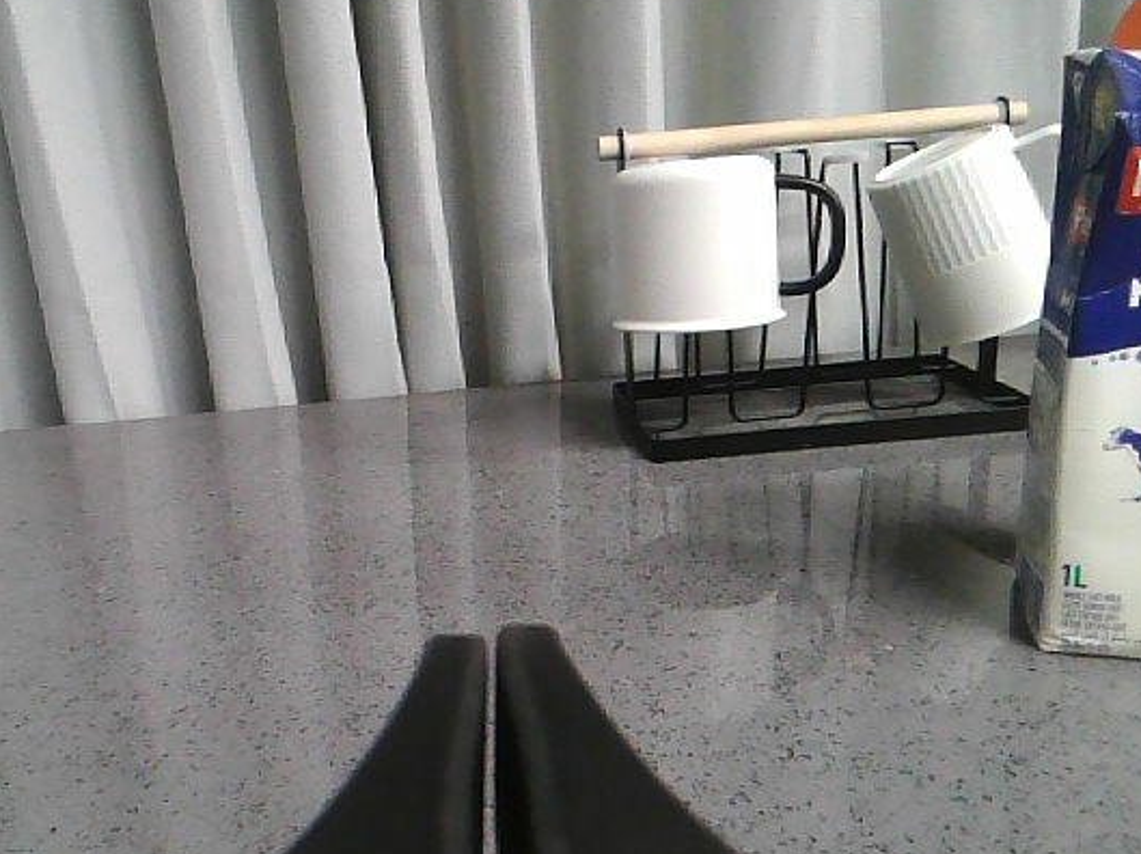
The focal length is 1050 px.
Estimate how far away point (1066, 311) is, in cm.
36.1
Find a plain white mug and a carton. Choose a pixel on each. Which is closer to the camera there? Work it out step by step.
Plain white mug: pixel (697, 240), depth ≈ 54.9 cm
Carton: pixel (1122, 356), depth ≈ 34.8 cm
Compare the depths: 34.8 < 54.9
Closer: carton
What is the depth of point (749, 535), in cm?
49.7
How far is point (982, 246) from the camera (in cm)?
55.5
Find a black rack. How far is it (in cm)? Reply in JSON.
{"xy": [820, 389], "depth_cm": 69.2}
